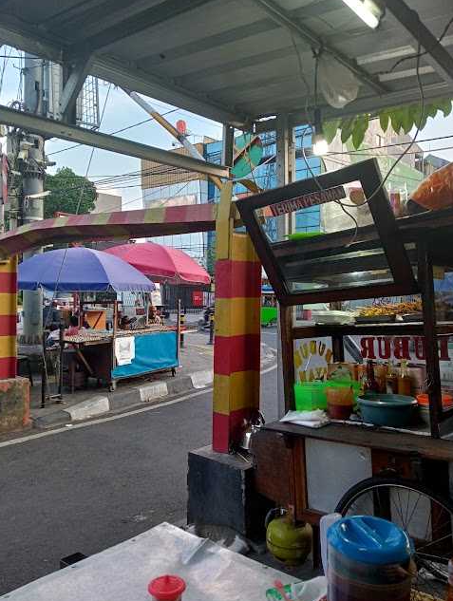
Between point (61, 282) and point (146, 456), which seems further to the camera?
point (61, 282)

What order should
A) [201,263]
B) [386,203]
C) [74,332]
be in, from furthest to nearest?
[201,263]
[74,332]
[386,203]

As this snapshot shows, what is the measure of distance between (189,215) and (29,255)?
24.1ft

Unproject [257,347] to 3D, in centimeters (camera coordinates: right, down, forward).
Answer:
(24, 35, 376)

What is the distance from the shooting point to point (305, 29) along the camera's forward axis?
9.64ft

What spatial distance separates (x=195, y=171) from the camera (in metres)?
4.29

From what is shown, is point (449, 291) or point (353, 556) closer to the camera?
point (353, 556)

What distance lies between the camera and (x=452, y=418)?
2878 mm

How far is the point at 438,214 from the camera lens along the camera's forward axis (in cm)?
243

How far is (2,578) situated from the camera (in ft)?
10.7

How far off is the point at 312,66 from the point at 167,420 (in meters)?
5.52

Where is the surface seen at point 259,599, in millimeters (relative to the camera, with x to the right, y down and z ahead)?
(110, 993, 1648)

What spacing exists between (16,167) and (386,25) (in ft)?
29.3

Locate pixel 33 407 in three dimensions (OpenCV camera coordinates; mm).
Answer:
(-2998, 1668, 7663)

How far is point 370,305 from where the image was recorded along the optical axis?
5.15 metres

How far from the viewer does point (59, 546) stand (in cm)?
370

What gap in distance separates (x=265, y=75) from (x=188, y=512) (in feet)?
10.7

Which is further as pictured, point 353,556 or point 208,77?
point 208,77

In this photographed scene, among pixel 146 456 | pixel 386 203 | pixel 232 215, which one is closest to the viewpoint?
pixel 386 203

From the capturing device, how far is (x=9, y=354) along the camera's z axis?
6681 mm

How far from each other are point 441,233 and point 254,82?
6.42ft

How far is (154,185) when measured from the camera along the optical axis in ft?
126

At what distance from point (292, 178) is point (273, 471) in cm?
260
